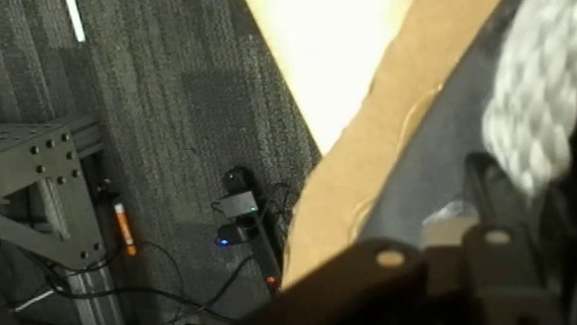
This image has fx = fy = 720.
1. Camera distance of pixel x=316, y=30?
about 0.25 meters
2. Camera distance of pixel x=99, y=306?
about 1.64 meters
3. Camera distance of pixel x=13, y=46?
about 1.57 meters
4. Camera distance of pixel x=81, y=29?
about 1.47 meters
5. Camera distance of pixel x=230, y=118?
about 1.37 meters
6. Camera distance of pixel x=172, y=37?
about 1.37 meters
